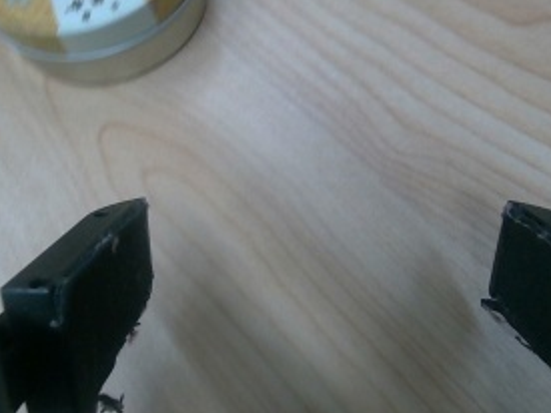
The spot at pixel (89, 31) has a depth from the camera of 5 inches.
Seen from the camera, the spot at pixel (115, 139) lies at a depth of 5 inches.
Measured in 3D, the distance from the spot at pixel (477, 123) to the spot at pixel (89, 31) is 5 inches.
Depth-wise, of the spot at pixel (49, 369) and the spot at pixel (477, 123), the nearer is the spot at pixel (49, 369).
